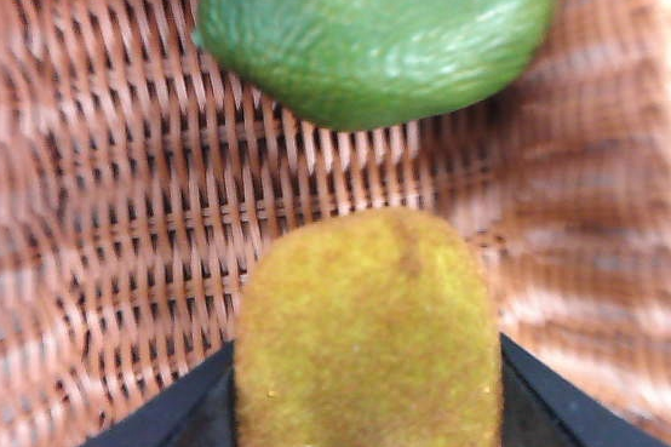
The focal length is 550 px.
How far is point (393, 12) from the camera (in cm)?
12.0
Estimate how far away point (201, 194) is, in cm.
17.1
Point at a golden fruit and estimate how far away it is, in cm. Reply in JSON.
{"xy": [367, 361], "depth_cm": 9.3}
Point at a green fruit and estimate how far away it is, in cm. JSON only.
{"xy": [374, 18], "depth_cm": 12.0}
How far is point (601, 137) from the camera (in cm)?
12.9
